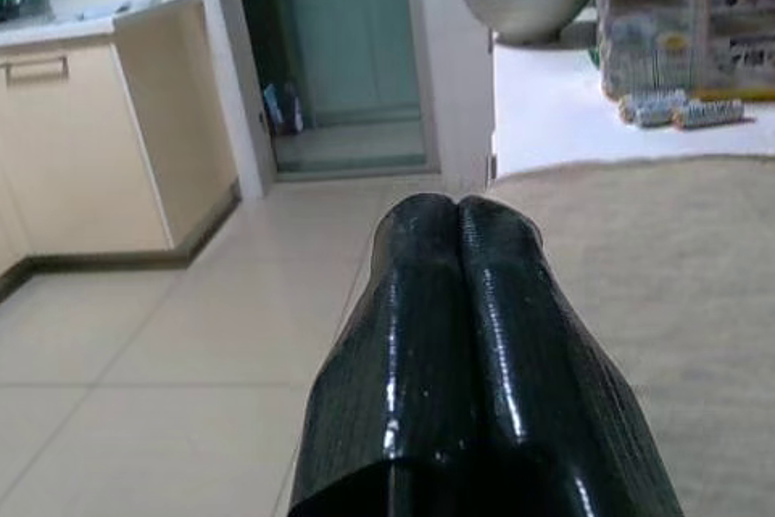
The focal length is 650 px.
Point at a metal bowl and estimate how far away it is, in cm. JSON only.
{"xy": [534, 16], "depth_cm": 71.3}
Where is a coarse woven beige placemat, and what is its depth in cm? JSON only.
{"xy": [745, 298], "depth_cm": 26.0}
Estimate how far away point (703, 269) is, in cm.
28.3
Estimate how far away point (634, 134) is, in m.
0.452
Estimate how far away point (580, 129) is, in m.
0.473
